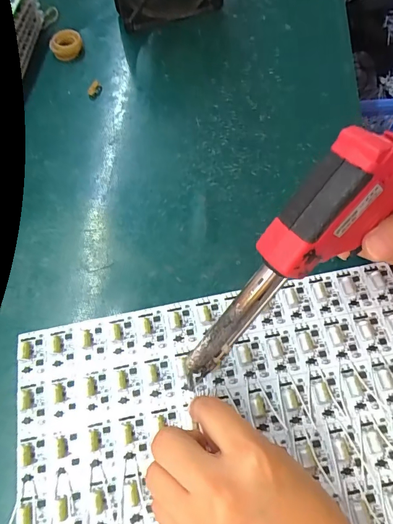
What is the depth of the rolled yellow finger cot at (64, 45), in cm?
42.4
